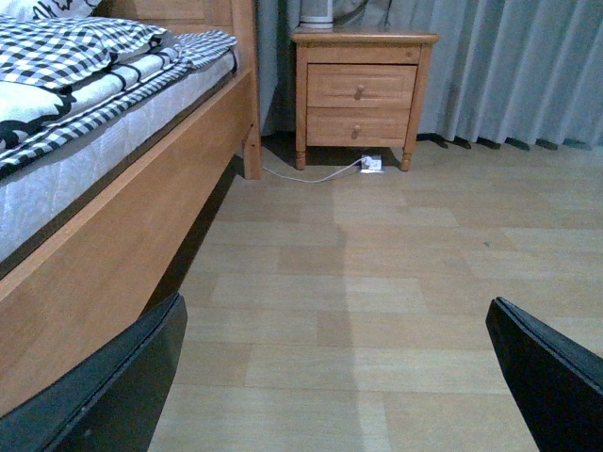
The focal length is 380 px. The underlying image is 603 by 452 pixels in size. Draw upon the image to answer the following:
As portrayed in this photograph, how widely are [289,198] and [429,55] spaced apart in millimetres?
666

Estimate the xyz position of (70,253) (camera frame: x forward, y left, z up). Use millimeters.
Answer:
(353, 219, -21)

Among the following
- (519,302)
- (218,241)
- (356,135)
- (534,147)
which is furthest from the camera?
(534,147)

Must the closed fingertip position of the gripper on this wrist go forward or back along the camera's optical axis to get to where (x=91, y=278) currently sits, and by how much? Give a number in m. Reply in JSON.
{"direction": "forward", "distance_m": 0.287}

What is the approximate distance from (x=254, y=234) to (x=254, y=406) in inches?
20.99

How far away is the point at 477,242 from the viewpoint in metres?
1.053

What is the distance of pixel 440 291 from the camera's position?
0.881 m

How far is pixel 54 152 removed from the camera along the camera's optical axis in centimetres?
36.0

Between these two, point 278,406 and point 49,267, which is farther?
point 278,406

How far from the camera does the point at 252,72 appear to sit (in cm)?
124.6

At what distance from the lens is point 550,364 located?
77mm

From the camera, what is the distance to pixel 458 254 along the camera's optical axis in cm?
100.5

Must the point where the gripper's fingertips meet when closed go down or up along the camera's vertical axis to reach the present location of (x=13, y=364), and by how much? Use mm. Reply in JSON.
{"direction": "down", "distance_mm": 81}

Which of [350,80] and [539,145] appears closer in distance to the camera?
[350,80]

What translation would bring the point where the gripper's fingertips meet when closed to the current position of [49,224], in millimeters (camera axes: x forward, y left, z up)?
(253, 248, 28)

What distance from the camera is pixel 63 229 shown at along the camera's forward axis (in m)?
0.365

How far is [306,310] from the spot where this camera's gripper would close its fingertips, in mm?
740

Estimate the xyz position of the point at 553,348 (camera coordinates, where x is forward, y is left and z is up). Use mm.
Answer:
(77, -52, -24)

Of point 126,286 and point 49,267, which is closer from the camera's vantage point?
point 49,267

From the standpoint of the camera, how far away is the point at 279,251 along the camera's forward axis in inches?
39.74

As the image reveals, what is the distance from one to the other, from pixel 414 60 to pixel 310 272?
0.820m

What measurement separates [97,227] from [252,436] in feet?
1.312

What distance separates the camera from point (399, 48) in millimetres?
1229

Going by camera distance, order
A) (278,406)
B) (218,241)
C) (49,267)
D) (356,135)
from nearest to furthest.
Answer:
(49,267), (278,406), (218,241), (356,135)

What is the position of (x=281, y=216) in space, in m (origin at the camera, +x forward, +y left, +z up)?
(1.169, 0.062, 0.047)

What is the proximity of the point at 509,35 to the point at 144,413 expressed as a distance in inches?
71.72

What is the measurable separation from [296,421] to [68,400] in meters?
0.612
